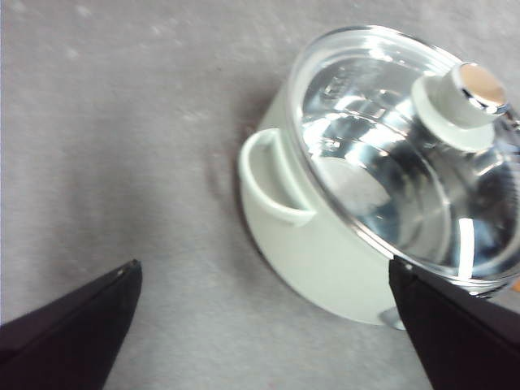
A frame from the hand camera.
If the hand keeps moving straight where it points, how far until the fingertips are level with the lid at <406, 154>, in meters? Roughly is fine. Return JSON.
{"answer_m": 0.28}
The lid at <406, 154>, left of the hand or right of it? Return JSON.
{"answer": "right"}
